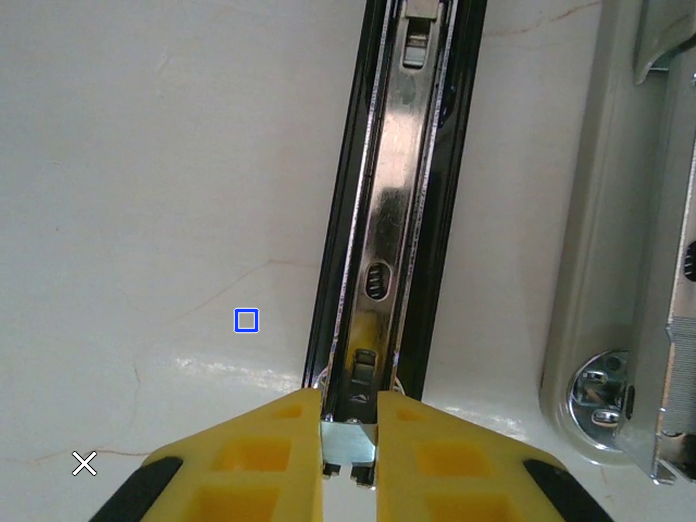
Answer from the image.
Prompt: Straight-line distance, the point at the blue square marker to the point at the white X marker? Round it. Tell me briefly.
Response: They're about 3 inches apart.

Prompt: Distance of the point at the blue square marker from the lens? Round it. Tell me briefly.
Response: It's roughly 5 inches from the lens.

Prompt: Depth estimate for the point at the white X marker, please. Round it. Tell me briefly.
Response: Somewhere near 6 inches.

